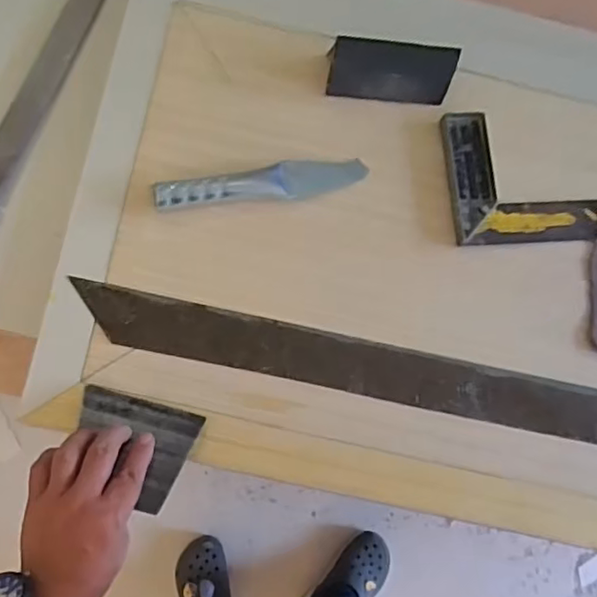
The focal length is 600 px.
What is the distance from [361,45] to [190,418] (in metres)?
0.370

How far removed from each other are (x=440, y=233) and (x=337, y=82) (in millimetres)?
171

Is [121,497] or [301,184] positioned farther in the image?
[301,184]

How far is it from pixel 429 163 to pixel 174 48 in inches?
10.31

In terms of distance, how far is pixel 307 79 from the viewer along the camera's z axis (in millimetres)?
627

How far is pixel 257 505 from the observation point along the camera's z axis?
123.0 centimetres

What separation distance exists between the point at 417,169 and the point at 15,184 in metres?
0.375

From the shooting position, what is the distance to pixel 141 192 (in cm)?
56.4

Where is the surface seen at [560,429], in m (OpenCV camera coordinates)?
(0.235, 0.128, 0.575)

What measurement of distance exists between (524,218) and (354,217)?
16.1cm

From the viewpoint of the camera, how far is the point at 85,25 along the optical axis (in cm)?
61.8

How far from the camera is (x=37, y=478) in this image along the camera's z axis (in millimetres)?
407

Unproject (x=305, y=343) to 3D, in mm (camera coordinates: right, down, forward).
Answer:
(1, 47, 546)

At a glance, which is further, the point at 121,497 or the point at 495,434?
the point at 495,434

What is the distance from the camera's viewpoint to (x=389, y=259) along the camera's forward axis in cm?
60.2

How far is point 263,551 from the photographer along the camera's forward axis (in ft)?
3.964

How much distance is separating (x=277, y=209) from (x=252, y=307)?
93mm

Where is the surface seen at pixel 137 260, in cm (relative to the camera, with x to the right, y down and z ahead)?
(-15.2, -2.9, 54.7)

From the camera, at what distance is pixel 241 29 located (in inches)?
24.88

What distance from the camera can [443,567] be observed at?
1.265m
